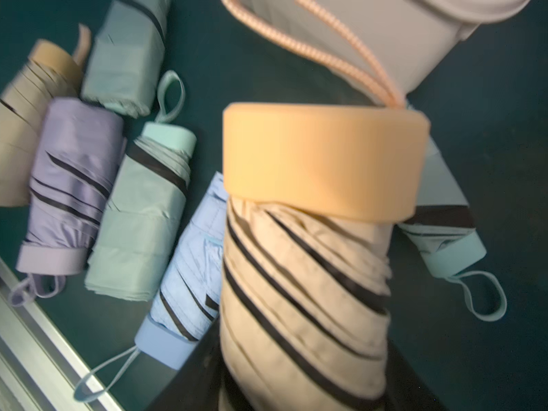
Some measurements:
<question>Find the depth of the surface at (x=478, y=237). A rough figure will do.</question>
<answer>21cm.</answer>
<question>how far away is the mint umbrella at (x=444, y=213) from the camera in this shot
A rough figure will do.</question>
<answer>20cm.</answer>
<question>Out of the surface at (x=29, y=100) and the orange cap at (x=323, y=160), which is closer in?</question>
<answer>The orange cap at (x=323, y=160).</answer>
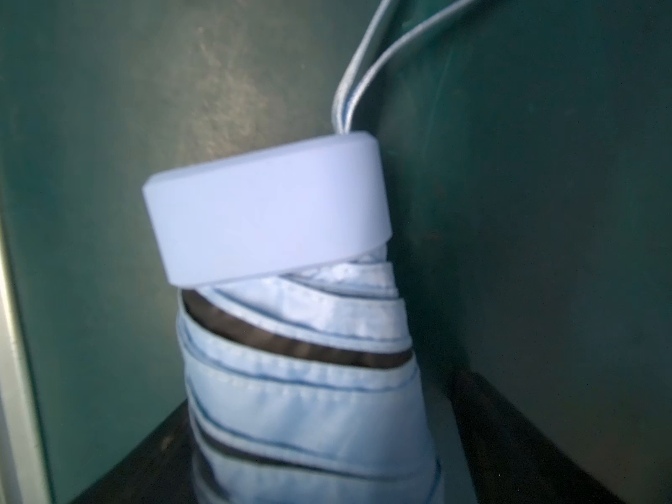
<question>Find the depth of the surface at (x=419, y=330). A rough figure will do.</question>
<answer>9cm.</answer>
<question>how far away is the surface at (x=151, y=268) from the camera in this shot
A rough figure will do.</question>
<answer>9cm.</answer>
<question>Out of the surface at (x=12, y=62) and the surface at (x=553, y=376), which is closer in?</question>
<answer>The surface at (x=12, y=62).</answer>
